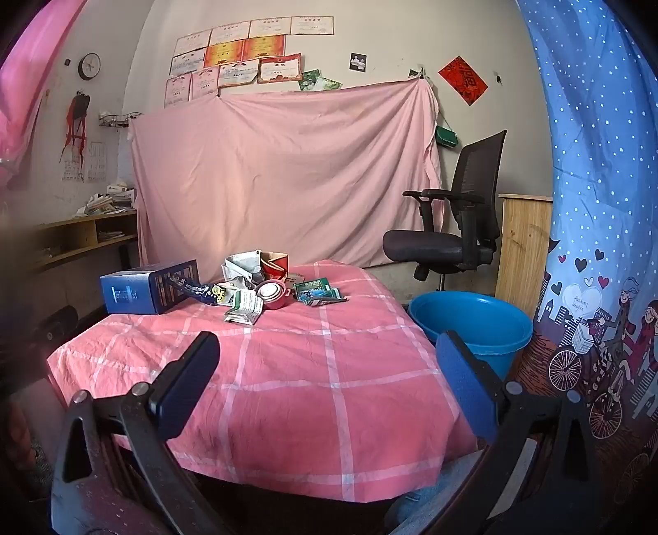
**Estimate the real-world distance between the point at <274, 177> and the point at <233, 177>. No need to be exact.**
0.23 metres

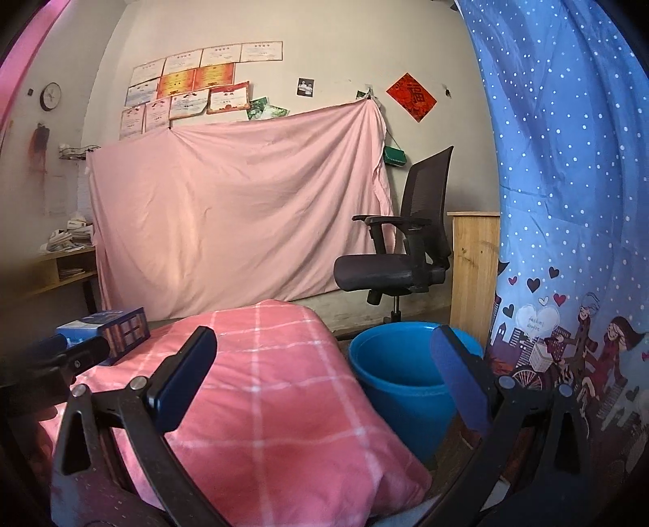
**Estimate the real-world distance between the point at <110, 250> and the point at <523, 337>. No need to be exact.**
1.79 metres

